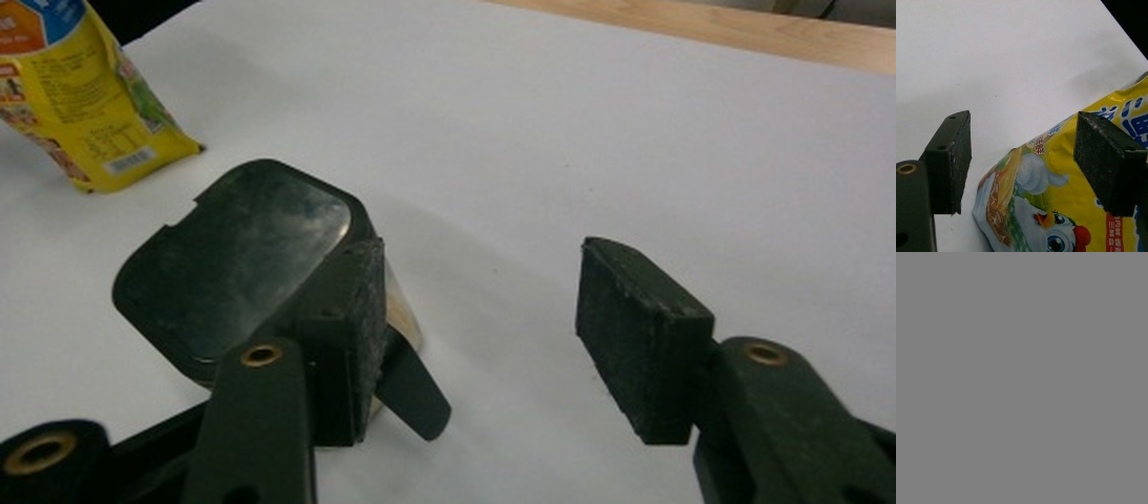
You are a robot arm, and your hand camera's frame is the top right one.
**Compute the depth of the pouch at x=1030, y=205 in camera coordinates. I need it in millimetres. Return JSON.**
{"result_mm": 149}

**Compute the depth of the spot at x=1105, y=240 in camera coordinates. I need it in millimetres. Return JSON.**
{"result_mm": 122}

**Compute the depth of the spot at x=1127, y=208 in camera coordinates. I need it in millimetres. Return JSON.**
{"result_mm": 79}

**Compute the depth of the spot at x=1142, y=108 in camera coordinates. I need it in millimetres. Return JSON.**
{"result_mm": 125}

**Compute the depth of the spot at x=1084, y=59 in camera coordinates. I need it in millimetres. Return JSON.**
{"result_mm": 421}

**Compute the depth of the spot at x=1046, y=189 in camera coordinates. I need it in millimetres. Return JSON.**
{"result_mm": 146}

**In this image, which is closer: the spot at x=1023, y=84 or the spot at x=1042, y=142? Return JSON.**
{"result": "spot at x=1042, y=142"}

